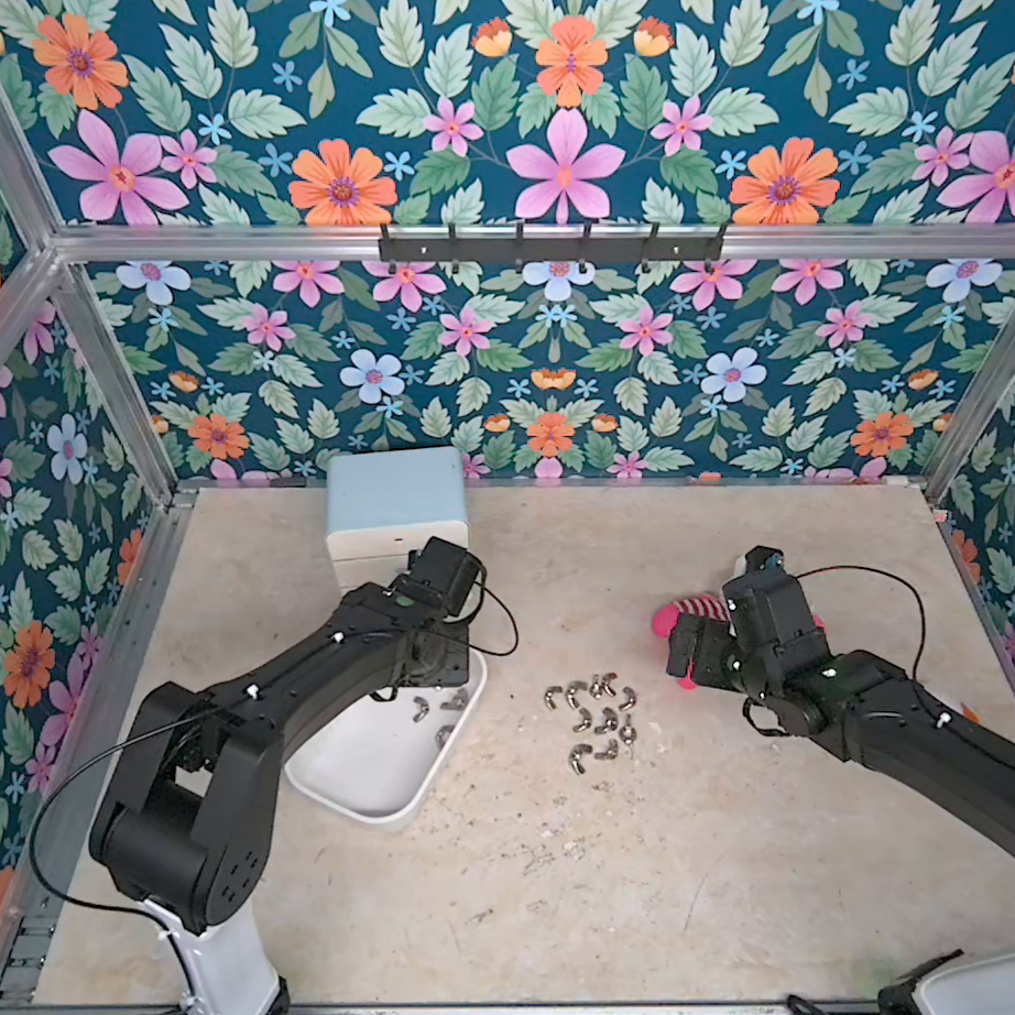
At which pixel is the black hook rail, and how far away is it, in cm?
(656, 246), 93.4 cm
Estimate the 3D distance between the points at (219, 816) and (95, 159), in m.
0.77
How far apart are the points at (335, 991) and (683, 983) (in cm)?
34.7
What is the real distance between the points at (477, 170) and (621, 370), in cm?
33.8
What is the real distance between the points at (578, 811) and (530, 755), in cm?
8.6
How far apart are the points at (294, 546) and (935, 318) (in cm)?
91.8
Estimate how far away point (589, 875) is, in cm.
86.4
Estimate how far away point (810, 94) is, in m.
0.84
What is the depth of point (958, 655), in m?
1.05
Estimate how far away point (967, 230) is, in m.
0.95
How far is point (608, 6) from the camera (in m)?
0.77
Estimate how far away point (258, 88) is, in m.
0.83
